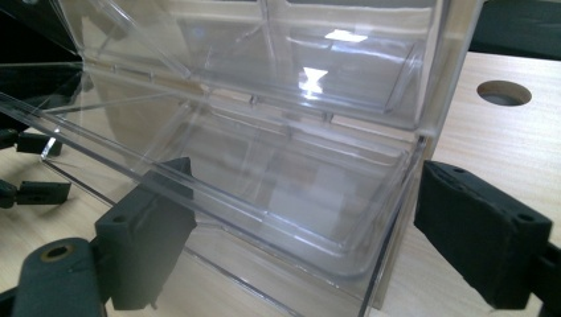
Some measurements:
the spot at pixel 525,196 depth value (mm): 230
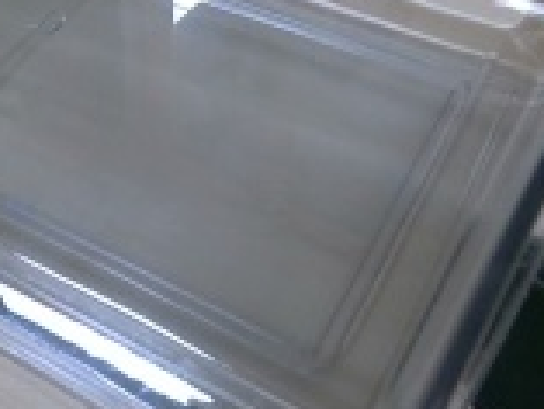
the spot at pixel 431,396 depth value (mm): 69
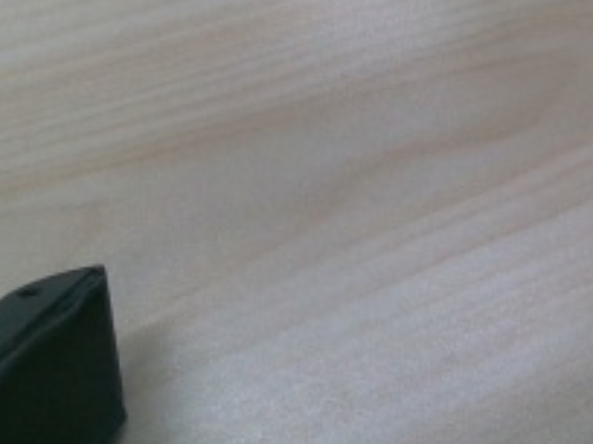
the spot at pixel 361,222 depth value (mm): 141
